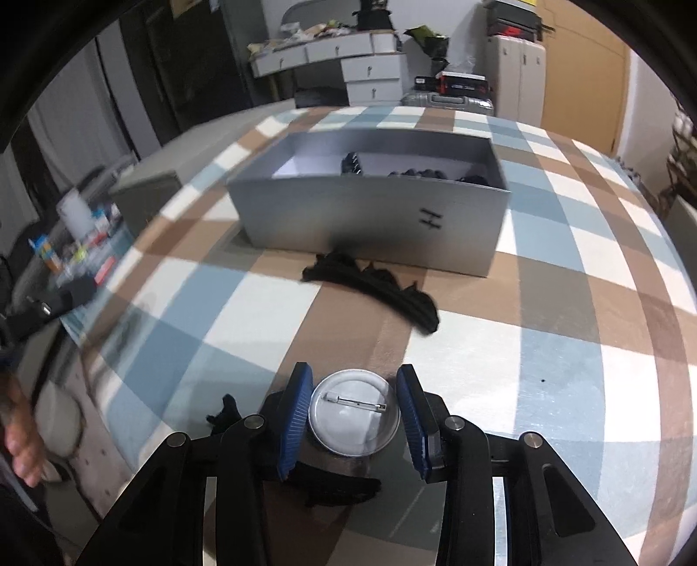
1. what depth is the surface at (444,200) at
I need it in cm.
Maybe 13 cm.
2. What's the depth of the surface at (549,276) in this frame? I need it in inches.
Its depth is about 6 in.
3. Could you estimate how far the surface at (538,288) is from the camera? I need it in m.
Maybe 0.15 m.
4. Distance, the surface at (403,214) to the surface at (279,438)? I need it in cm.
That's roughly 12 cm.
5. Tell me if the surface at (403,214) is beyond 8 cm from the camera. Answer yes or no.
Yes.
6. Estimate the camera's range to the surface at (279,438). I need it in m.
Estimated at 0.07 m.
